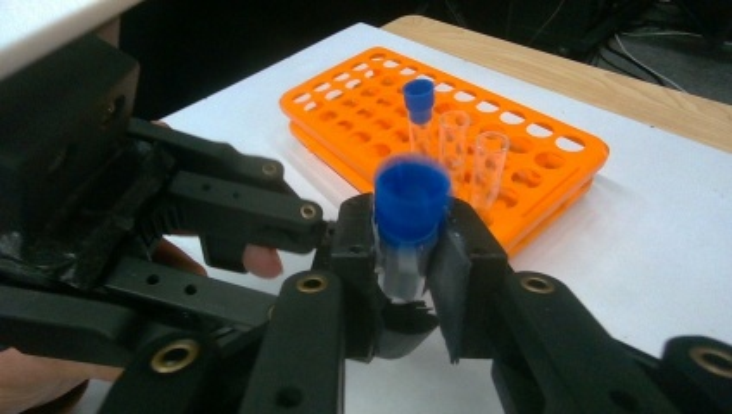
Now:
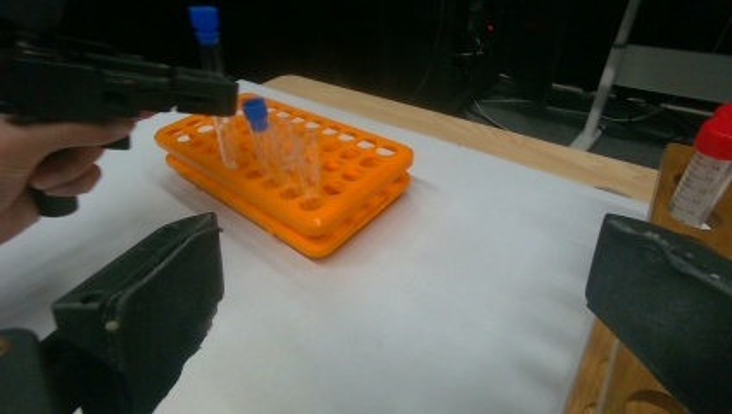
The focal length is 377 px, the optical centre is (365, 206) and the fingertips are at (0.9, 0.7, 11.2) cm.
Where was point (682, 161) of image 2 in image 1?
out of view
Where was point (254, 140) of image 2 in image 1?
[414, 132]
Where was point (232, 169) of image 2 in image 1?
[367, 153]
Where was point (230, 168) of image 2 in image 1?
[366, 151]
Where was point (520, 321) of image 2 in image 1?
out of view
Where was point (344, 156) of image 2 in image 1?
[512, 147]
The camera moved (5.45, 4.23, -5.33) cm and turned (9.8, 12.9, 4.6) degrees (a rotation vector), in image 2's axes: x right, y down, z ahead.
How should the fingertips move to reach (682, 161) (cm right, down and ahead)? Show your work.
In image 1: out of view, so can't triangulate
Depth by eye ≈ 22.0 cm
Right of the camera ≈ 18.8 cm
Down from the camera ≈ -2.7 cm
Offset = (right, down, depth) − fingertips = (18.8, -2.7, 22.0) − (0.9, 0.7, 11.2) = (17.9, -3.4, 10.8) cm
Between the fingers? no
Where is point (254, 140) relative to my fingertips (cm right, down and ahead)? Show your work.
In image 1: (414, 132)
Lens distortion: small
Without the rotation = (414, 132) rotated by (-9.8, -12.9, -4.6) degrees = (325, 197)
Parallax in x = 325 − 254 = 71 px
Pixels from centre = 325 − 365 = -40 px
Depth = (focal length × move right − pixels from centre × move ahead) ÷ parallax = (377 × 5.45 − (-40) × (-5.33)) ÷ 71 = (2054.65 − 213.2) ÷ 71 = 1841.45 ÷ 71 = 25.9 cm
Right of the camera = (x − centre x) × depth ÷ focal length = (254 − 365) × 25.9 ÷ 377 = -7.6 cm
Down from the camera = (y − centre y) × depth ÷ focal length = (140 − 206) × 25.9 ÷ 377 = -4.5 cm
Offset = (right, down, depth) − fingertips = (-7.6, -4.5, 25.9) − (0.9, 0.7, 11.2) = (-8.5, -5.2, 14.7) cm
Between the fingers? no
